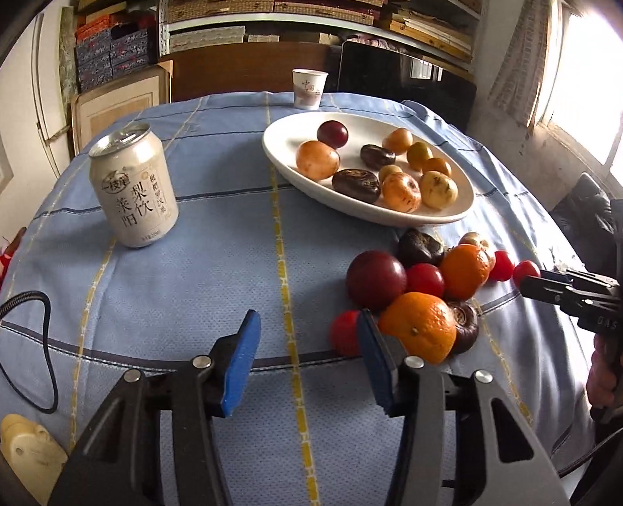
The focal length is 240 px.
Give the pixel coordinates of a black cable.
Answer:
(47, 313)

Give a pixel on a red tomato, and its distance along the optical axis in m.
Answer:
[344, 332], 0.129 m

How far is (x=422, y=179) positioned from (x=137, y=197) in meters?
0.252

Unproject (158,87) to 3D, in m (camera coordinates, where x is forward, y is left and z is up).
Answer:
(0.801, 0.746, 0.818)

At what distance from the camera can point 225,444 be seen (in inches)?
3.65

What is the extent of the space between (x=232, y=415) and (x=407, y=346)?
10.2cm

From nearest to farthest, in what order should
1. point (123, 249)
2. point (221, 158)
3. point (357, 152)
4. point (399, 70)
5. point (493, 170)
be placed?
point (123, 249) < point (221, 158) < point (357, 152) < point (493, 170) < point (399, 70)

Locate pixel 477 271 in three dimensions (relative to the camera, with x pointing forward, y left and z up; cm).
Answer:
(14.7, -12.0, -1.3)

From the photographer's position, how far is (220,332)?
13.7cm

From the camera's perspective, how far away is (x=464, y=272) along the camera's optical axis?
149 mm

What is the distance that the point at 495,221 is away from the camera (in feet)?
0.864

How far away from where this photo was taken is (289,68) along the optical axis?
0.974 meters

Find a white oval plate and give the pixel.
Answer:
(280, 150)

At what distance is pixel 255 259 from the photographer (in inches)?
6.95

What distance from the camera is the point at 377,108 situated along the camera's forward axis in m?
0.521

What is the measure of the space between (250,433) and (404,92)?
1502mm

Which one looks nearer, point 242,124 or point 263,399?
point 263,399

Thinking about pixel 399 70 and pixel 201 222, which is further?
pixel 399 70

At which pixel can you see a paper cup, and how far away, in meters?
[309, 89], 0.404 meters

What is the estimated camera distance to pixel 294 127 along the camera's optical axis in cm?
29.2

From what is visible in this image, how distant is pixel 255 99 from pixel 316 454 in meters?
0.601

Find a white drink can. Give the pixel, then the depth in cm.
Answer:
[133,186], 13.0 cm
